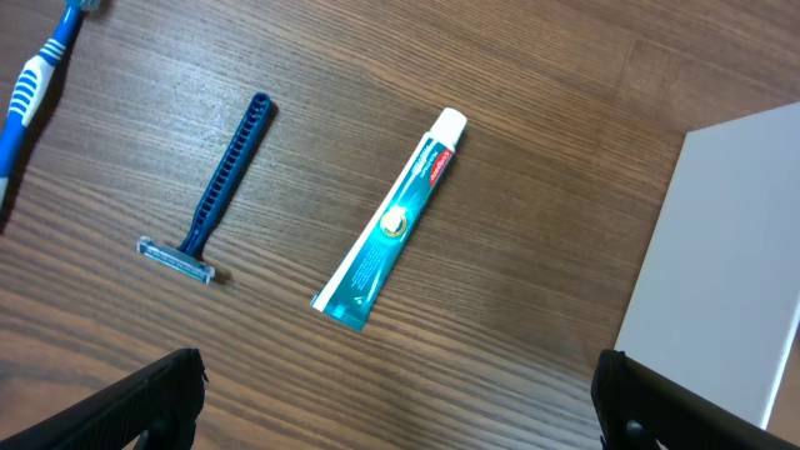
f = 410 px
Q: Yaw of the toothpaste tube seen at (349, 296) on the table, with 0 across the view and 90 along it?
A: 58°.
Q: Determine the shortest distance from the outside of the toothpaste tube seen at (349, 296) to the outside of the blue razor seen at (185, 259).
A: 6 cm.
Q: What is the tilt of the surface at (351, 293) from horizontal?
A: 14°.
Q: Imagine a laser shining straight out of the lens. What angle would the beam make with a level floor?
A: 83°.
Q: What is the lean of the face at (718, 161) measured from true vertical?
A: 2°.
